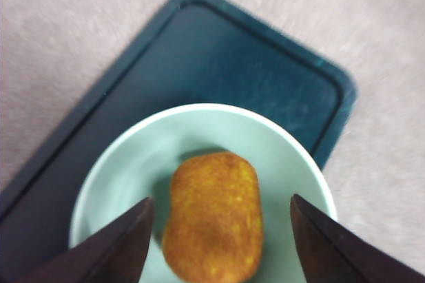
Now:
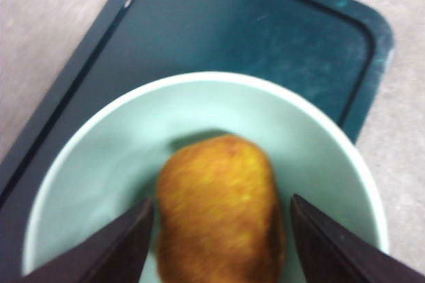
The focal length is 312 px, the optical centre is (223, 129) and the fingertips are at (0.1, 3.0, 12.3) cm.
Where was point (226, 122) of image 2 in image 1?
[225, 142]
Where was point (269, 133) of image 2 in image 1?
[258, 153]
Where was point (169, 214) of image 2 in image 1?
[180, 205]
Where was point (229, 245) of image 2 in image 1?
[223, 232]
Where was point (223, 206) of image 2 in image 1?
[221, 203]
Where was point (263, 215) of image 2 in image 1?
[250, 213]
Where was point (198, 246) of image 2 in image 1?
[200, 231]
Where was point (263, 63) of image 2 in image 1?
[256, 100]
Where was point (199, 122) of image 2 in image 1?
[203, 140]
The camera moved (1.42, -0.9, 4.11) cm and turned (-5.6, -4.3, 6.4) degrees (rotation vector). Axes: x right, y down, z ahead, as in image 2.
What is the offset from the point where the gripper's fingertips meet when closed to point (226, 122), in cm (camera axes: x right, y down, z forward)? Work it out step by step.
Same point in image 1: (225, 142)
Lens distortion: small
With the camera's turn undone = (225, 142) rotated by (5.6, 4.3, -6.4) degrees = (248, 110)
Disparity in x = 248 − 226 = 22 px
Pixels from centre = 248 − 223 = 25 px
Depth = (focal length × move right − pixels from centre × move ahead) / disparity = (312 × 1.42 − 25 × 4.11) / 22 = (443.04 − 102.75) / 22 = 340.29 / 22 = 15.5 cm
Right of the camera = (x − centre x) × depth / focal length = (226 − 223) × 15.5 / 312 = 0.1 cm
Down from the camera = (y − centre y) × depth / focal length = (122 − 129) × 15.5 / 312 = -0.3 cm
From the fingertips = (right, down, depth) − fingertips = (0.1, -0.3, 15.5) − (0.1, 3.0, 12.3) = (0.0, -3.3, 3.2) cm
Between the fingers? no
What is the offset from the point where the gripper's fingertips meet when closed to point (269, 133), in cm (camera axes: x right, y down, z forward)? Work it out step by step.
Same point in image 1: (258, 153)
Lens distortion: small
With the camera's turn undone = (258, 153) rotated by (5.6, 4.3, -6.4) degrees = (283, 117)
Disparity in y = 117 − 133 = -16 px
Pixels from centre = 117 − 129 = -12 px
Depth = (focal length × move down − pixels from centre × move ahead) / disparity = (312 × (-0.9) − (-12) × 4.11) / (-16) = (-280.8 − (-49.32)) / (-16) = -231.48 / (-16) = 14.5 cm
Right of the camera = (x − centre x) × depth / focal length = (269 − 223) × 14.5 / 312 = 2.1 cm
Down from the camera = (y − centre y) × depth / focal length = (133 − 129) × 14.5 / 312 = 0.2 cm
From the fingertips = (right, down, depth) − fingertips = (2.1, 0.2, 14.5) − (0.1, 3.0, 12.3) = (2.0, -2.8, 2.2) cm
Between the fingers? no
